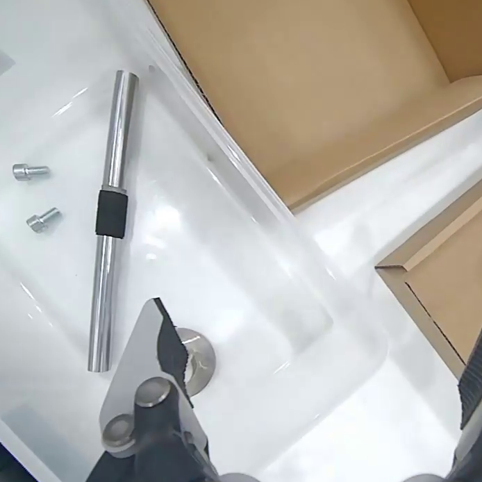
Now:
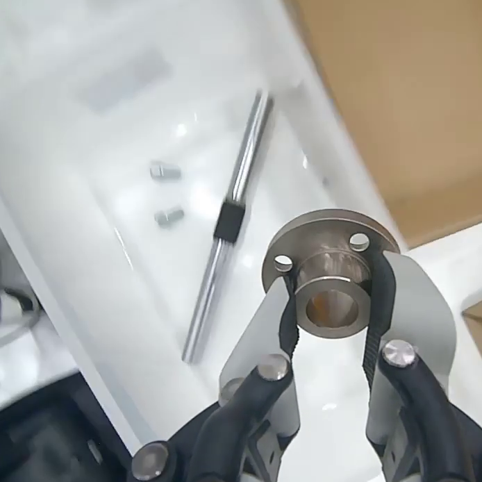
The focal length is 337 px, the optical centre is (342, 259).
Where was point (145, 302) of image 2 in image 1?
[35, 316]
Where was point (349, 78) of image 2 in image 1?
[218, 47]
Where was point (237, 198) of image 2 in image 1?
[116, 188]
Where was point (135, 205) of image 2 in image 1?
[4, 214]
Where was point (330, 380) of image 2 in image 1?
[255, 358]
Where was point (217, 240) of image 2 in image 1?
[100, 237]
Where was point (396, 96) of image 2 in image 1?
[270, 60]
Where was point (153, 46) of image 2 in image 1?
out of view
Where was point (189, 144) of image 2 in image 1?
[53, 140]
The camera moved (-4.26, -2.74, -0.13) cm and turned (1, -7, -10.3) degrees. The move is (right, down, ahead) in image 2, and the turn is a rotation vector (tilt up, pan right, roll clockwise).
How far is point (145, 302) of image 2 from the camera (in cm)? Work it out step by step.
Same point in image 1: (35, 316)
Lens distortion: too large to triangulate
Depth by eye ~ 27.9 cm
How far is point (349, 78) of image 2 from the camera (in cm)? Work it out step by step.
Same point in image 1: (218, 47)
Lens distortion: too large to triangulate
Depth by eye ~ 28.7 cm
